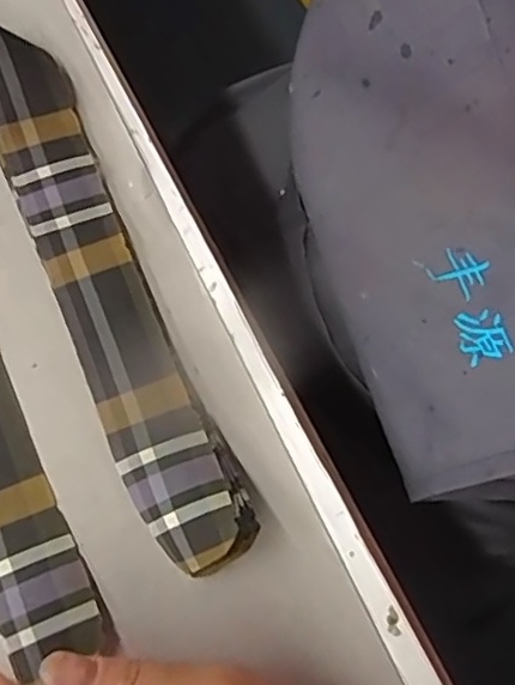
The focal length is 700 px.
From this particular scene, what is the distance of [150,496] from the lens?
0.857 feet

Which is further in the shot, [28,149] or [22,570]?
[28,149]

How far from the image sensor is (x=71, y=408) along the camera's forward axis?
0.28m

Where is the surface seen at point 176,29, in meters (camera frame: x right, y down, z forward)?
(-0.077, -0.296, 0.655)

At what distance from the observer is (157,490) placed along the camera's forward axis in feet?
0.85

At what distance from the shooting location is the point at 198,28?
663 mm

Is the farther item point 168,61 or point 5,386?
point 168,61

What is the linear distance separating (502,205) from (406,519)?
541mm

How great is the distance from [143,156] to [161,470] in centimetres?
14.2

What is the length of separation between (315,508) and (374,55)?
16.4 cm

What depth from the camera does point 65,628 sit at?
249 millimetres

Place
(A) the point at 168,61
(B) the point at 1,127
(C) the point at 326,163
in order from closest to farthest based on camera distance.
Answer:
1. (C) the point at 326,163
2. (B) the point at 1,127
3. (A) the point at 168,61

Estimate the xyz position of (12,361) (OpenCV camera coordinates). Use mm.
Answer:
(-102, 8, 285)

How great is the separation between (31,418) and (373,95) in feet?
0.59

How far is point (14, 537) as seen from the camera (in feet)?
0.86

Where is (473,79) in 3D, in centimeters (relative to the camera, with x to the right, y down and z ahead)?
(6.1, -7.5, 20.5)

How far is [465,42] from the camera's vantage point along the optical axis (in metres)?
0.20

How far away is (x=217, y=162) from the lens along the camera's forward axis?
0.57 metres

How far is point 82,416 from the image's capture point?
278 millimetres

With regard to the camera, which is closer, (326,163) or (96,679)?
(96,679)

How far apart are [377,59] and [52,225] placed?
0.15 metres

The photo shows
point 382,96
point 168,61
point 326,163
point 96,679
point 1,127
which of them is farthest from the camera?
point 168,61

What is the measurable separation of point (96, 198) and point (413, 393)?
0.16 metres
